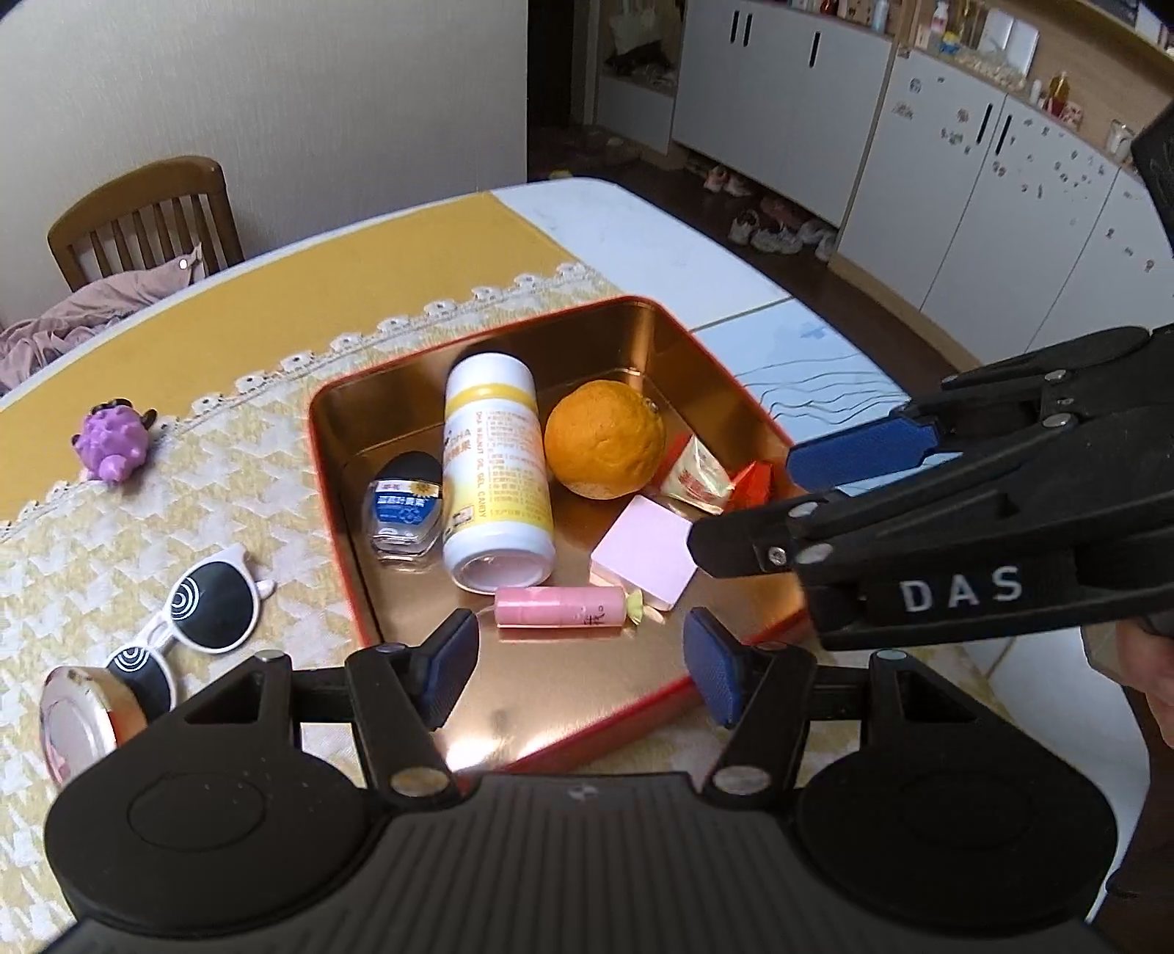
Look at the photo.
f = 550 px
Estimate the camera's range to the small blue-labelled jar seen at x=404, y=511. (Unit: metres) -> 0.24 m.
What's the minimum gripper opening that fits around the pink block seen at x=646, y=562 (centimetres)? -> 4 cm.
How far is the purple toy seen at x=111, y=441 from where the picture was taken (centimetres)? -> 24 cm.
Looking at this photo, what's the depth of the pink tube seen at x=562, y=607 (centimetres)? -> 21 cm.
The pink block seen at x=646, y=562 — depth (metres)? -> 0.23 m.
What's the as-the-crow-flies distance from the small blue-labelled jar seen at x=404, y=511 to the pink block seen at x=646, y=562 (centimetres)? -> 11 cm.
